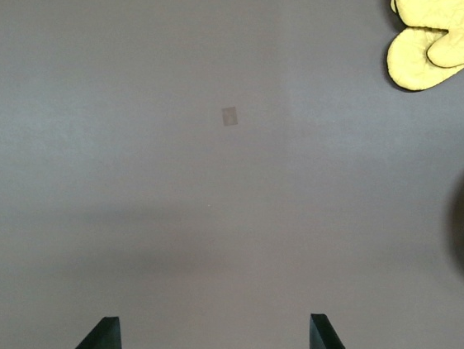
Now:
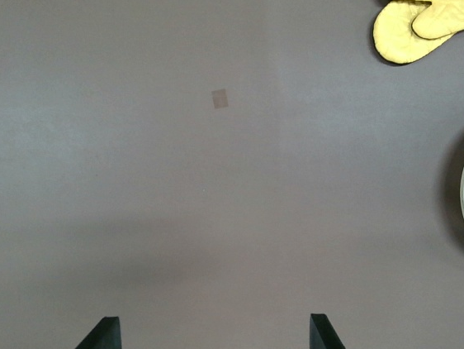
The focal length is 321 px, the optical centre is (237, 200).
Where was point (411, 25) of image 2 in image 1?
[426, 52]
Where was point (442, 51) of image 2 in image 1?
[456, 80]
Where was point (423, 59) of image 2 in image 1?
[436, 86]
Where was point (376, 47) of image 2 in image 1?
[390, 73]
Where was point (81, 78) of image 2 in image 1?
[95, 90]
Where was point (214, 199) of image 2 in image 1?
[218, 215]
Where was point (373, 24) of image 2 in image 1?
[387, 49]
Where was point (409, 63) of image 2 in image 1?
[422, 90]
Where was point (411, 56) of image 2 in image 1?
[424, 83]
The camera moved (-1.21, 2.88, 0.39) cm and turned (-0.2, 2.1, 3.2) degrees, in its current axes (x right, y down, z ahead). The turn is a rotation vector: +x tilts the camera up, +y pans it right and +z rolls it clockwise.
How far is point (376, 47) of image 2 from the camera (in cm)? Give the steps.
Same point in image 1: (390, 73)
Lens distortion: small
With the camera's turn undone = (390, 73) rotated by (0.2, -2.1, -3.2) degrees = (369, 66)
Shift in y = 66 - 47 = 19 px
Pixels from centre = 66 - 200 = -134 px
Depth = (focal length * move down - pixels from centre * move ahead) / shift = (321 * 2.88 - (-134) * 0.39) / 19 = (924.48 - (-52.26)) / 19 = 976.74 / 19 = 51.4 cm
